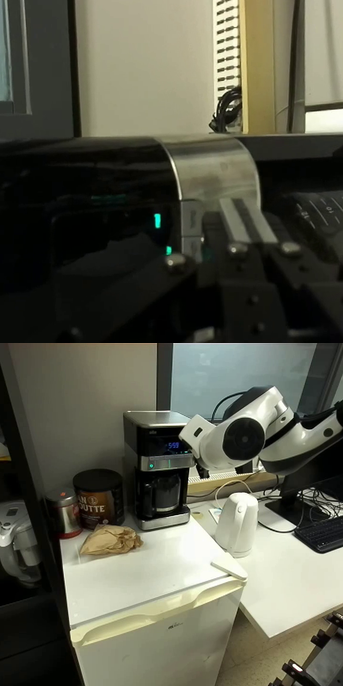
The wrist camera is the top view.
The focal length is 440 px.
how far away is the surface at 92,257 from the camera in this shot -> 17.7 centimetres
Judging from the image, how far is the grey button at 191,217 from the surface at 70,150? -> 6.0 centimetres
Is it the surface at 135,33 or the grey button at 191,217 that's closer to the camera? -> the grey button at 191,217
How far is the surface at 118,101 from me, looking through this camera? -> 58.0 centimetres
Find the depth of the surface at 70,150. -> 18.8 centimetres
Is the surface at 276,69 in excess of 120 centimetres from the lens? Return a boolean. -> false
